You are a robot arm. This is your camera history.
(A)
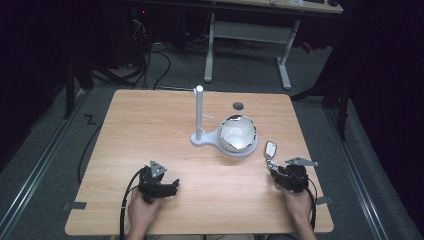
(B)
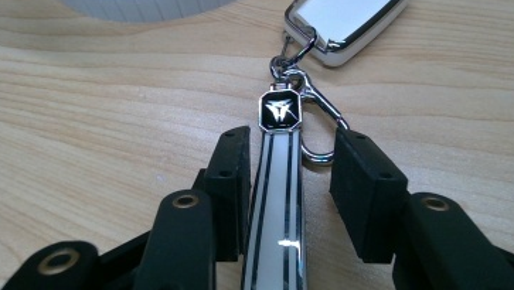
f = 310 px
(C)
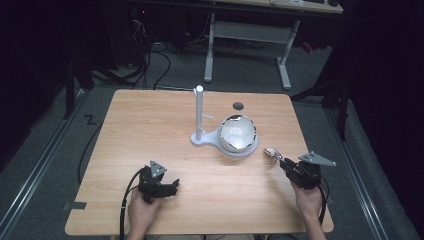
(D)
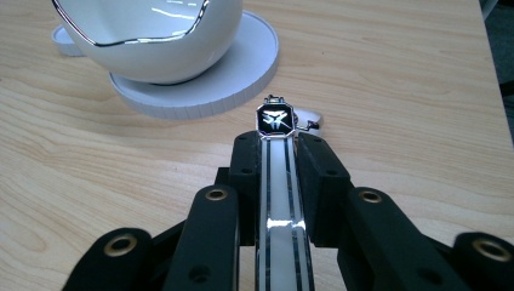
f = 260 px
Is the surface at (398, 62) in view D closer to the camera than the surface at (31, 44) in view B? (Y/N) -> N
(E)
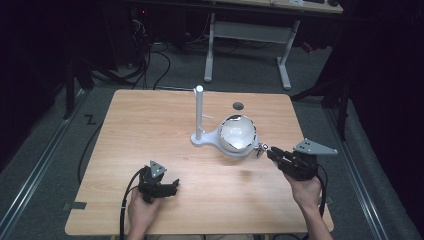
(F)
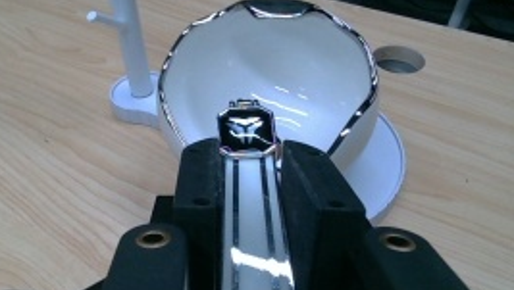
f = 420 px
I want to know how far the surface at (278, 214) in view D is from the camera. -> ~8.2 cm
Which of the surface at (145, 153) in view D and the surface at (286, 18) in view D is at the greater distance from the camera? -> The surface at (286, 18) in view D
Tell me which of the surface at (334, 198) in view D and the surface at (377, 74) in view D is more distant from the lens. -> The surface at (377, 74) in view D
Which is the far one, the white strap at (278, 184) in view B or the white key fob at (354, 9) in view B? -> The white key fob
